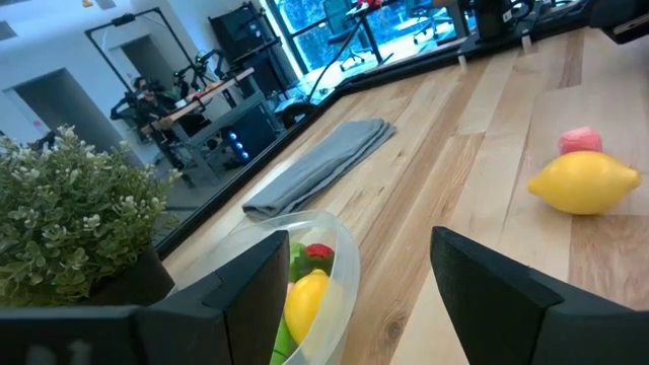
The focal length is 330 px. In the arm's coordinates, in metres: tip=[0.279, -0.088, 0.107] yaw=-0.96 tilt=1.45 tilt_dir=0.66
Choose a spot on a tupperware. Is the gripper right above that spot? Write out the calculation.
Tupperware: at (323, 266)
Spot straight below the gripper: below the picture
Offset right in the picture ≈ -0.057 m
Offset up in the picture ≈ 0.117 m
Picture right, in the arm's axes = (cos(yaw), sin(yaw)) = (cos(-0.96), sin(-0.96)) = (0.574, -0.819)
Picture up, in the arm's axes = (-sin(yaw), cos(yaw)) = (0.819, 0.574)
Move = offset right * picture right + offset up * picture up = -0.057 * (0.574, -0.819) + 0.117 * (0.819, 0.574) = (0.063, 0.114) m
Goal = tip + move = (0.279, -0.088) + (0.063, 0.114) = (0.342, 0.026) m
Length of the move = sqrt(0.063^2 + 0.114^2) = 0.130 m
Lined up (within 0.02 m)? 0.130 >= 0.02, so no
